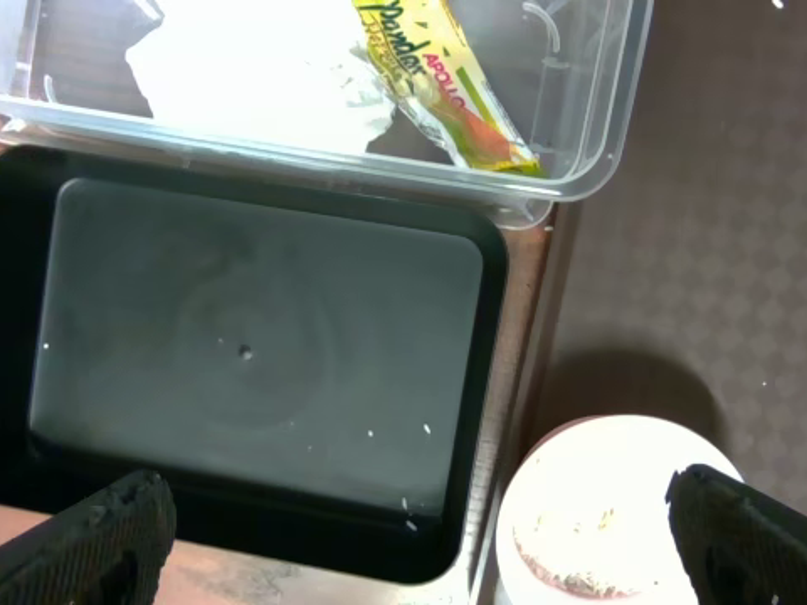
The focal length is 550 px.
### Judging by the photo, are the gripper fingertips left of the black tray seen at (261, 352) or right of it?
right

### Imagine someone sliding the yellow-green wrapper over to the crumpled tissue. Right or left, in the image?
left

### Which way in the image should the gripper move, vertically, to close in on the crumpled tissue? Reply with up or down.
up

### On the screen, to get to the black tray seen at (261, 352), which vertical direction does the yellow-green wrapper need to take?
down

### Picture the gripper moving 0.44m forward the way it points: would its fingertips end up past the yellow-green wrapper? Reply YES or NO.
YES

